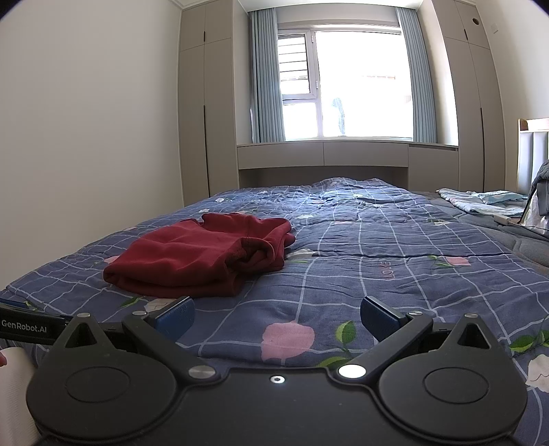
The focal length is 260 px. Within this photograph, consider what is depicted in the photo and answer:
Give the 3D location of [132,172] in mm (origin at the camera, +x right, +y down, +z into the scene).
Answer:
(-1038, -448, 1580)

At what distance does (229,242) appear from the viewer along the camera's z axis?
0.39 meters

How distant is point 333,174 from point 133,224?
161.1 cm

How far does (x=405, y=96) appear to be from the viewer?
210.2 centimetres

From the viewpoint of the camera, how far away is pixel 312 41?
7.256ft

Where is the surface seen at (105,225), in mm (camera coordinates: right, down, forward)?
(-1094, -62, 1355)

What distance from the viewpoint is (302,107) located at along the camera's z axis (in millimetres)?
2419

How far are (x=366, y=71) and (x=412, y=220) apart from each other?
2.38 meters

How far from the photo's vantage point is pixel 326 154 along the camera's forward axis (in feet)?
6.32

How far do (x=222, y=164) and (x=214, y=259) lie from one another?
194.8 centimetres

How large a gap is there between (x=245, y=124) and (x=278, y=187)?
1085 millimetres

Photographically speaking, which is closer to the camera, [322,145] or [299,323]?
[299,323]

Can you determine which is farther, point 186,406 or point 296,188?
point 296,188

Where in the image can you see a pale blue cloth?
[480,201]

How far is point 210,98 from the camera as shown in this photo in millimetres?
1957

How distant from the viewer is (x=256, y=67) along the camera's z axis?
2.20 metres

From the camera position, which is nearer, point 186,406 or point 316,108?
point 186,406

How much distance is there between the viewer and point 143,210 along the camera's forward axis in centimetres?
172.4
